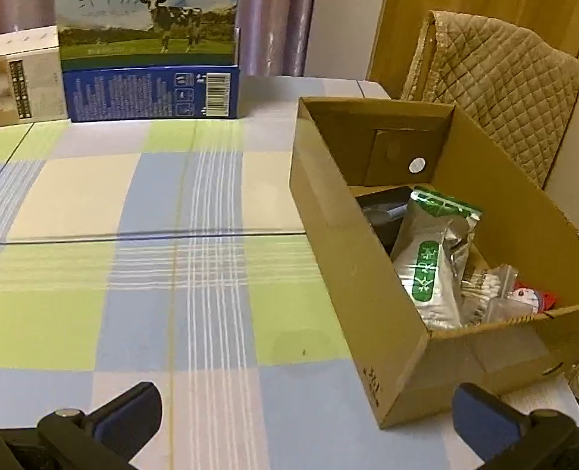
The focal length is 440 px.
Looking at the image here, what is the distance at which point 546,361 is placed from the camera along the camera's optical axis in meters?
0.334

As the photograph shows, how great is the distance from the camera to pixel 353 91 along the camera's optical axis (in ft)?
2.723

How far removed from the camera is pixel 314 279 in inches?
18.25

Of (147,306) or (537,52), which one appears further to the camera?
(537,52)

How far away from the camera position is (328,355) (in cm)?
39.1

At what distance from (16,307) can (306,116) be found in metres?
0.362

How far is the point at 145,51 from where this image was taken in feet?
1.976

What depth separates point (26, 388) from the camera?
32.7 centimetres

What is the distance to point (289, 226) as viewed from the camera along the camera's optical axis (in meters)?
0.519

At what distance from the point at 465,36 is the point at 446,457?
0.761 metres

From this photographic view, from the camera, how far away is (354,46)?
0.976 metres

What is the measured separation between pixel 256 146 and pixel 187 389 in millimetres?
390

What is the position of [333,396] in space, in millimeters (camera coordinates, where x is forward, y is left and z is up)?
(359, -37, -136)

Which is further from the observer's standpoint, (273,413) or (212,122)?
(212,122)

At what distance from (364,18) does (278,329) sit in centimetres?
78.1

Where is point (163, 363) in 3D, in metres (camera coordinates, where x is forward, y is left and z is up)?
(0.367, 0.111, -0.110)

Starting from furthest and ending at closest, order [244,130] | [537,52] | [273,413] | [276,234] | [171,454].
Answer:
[537,52]
[244,130]
[276,234]
[273,413]
[171,454]

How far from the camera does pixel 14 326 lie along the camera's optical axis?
14.68 inches

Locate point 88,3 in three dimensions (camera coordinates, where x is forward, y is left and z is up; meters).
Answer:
(0.534, 0.290, 0.340)

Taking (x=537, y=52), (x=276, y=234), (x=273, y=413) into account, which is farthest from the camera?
(x=537, y=52)

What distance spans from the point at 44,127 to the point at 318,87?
0.501 m

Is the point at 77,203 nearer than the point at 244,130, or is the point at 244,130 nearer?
the point at 77,203

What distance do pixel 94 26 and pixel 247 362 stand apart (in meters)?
0.523
